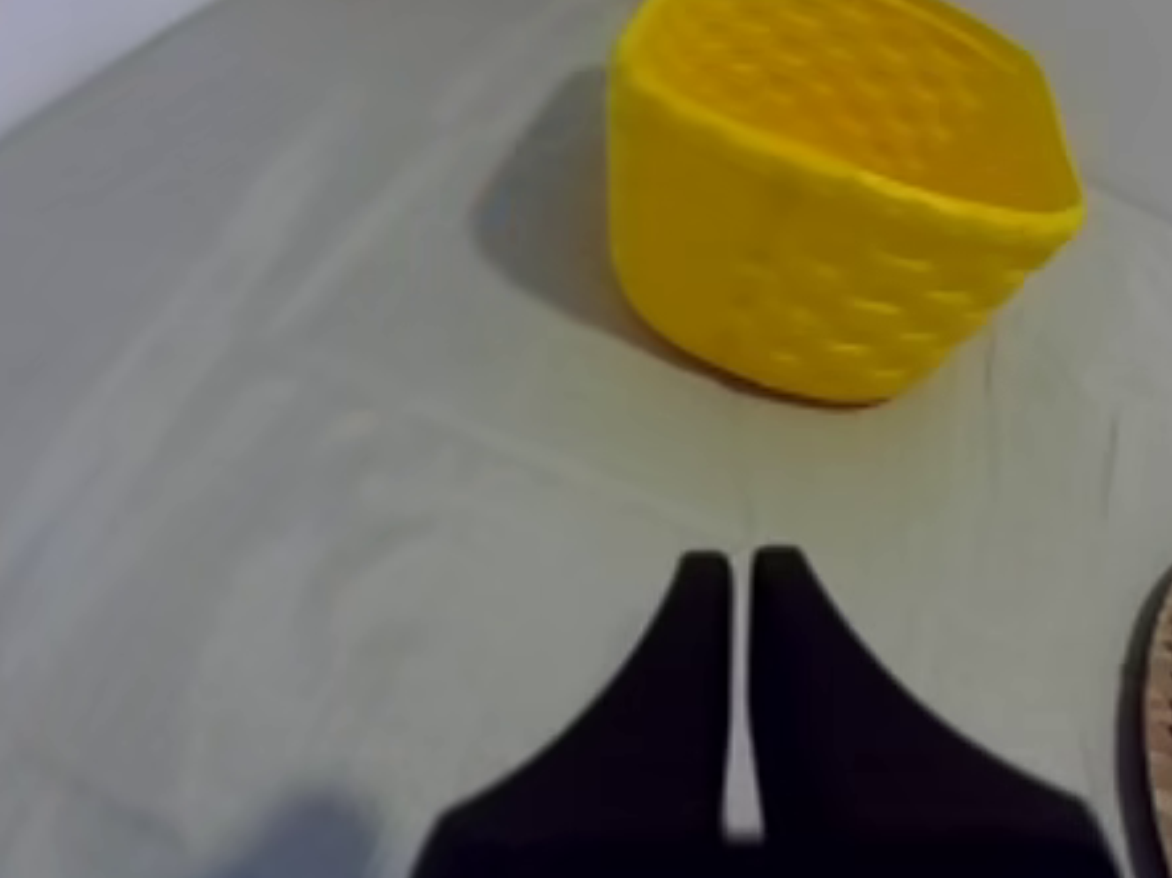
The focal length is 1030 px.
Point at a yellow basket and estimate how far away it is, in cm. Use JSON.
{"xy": [847, 199], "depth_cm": 34.1}
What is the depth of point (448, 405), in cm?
37.8
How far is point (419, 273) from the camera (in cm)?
42.6
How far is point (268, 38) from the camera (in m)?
0.53
